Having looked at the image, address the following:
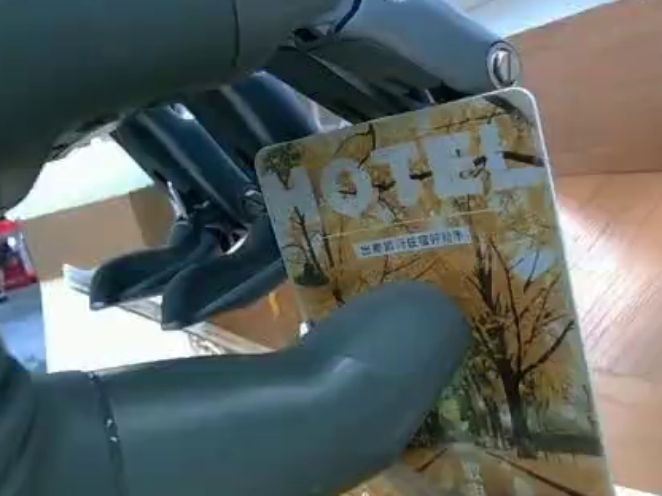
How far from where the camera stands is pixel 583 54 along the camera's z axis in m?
0.227

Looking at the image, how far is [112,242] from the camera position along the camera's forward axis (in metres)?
1.366

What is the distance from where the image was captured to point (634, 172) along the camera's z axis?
232mm

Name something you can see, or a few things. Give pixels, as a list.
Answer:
- hotel key card (517, 307)

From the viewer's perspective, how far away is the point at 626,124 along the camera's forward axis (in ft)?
0.732
